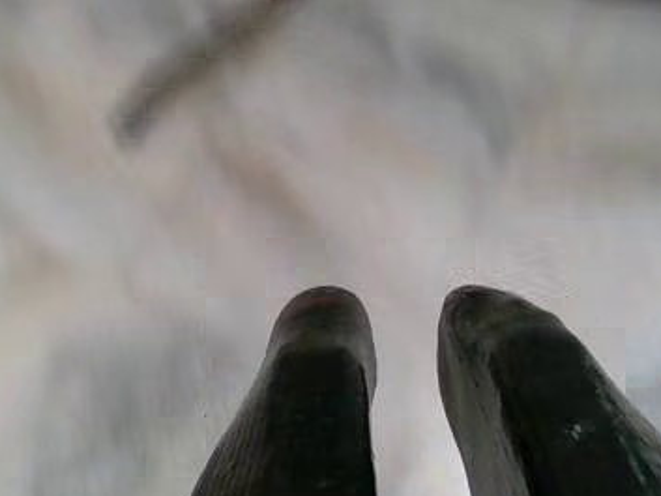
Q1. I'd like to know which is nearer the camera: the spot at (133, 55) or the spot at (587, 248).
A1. The closer one is the spot at (587, 248).

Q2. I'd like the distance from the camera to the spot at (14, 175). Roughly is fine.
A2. Approximately 83 centimeters.

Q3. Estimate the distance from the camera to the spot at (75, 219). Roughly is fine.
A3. Somewhere near 80 centimeters.

